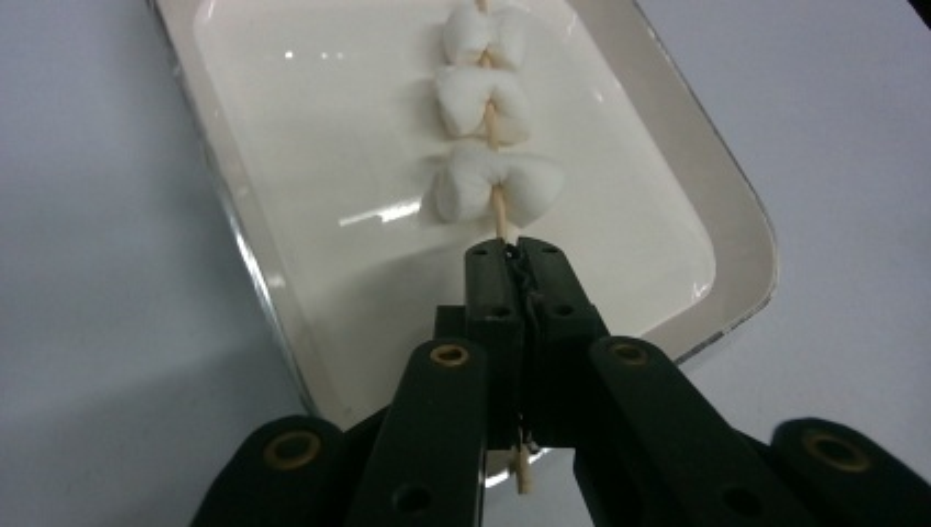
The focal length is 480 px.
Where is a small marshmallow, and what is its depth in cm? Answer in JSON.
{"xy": [477, 31], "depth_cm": 13.5}
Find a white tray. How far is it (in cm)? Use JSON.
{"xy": [306, 71], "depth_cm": 13.0}
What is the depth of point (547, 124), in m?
0.16
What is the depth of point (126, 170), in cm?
10.5
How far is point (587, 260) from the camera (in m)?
0.14
